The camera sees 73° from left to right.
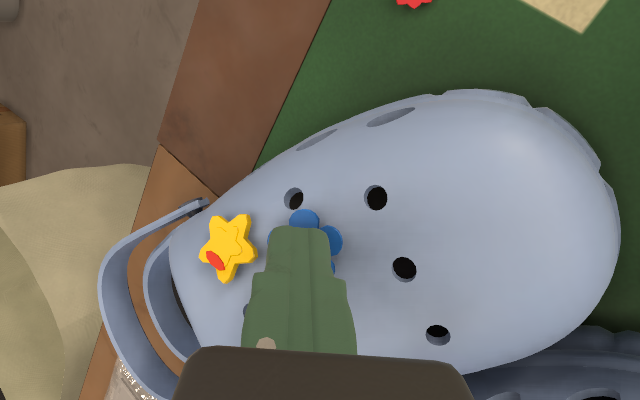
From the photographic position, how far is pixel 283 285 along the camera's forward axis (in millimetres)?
122

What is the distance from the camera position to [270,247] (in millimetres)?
147

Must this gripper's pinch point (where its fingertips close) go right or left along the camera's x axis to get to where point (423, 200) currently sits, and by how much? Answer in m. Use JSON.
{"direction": "right", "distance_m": 0.046}

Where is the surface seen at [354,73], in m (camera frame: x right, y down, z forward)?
(0.020, -0.072, 0.247)

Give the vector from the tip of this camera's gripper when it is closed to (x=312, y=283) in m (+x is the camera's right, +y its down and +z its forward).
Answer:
(0.006, 0.006, -0.043)

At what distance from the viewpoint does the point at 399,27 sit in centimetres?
22.8

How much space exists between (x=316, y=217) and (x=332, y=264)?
0.02 meters

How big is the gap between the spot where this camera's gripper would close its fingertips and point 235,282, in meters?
0.04

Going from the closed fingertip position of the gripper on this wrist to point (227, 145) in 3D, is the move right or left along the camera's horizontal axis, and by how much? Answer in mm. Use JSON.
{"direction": "left", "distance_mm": 58}

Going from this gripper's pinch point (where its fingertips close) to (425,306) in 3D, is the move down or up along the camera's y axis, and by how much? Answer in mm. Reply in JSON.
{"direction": "down", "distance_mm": 22}

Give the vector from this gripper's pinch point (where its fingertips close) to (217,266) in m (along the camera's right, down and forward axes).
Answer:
(-0.035, 0.010, 0.015)

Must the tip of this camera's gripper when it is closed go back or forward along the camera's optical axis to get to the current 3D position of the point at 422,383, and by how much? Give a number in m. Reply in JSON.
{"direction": "back", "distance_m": 0.122}

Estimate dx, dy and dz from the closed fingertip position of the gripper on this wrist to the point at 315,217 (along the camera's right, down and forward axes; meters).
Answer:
(0.007, -0.011, 0.003)

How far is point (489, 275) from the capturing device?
0.15m

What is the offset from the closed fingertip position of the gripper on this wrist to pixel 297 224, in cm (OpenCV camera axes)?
(0.0, -0.8, 0.5)

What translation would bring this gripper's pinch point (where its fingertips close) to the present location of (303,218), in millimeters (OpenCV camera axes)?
(2, -11, 4)

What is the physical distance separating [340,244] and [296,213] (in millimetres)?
21

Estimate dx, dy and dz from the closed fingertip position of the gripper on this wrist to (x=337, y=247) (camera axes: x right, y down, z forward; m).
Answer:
(0.015, 0.000, 0.001)

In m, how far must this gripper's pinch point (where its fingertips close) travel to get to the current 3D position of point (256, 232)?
0.02
